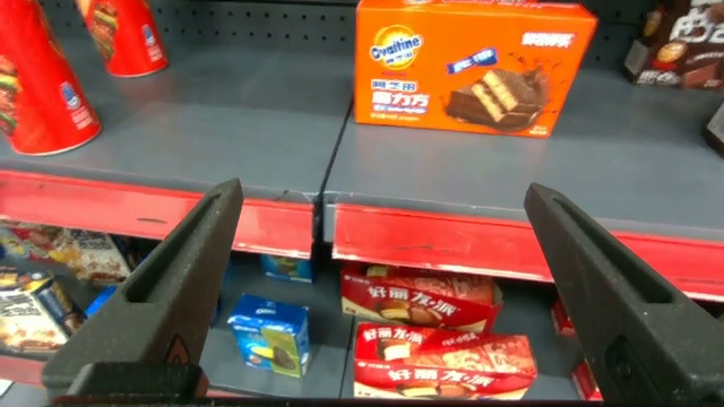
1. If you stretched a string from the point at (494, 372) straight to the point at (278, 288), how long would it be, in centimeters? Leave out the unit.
36.6
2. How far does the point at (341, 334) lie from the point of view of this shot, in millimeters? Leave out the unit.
579
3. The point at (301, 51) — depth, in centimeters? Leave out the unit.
46.6
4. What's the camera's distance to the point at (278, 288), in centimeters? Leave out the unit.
64.6
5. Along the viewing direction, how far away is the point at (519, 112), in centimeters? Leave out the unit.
30.2
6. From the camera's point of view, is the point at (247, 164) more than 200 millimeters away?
Yes.
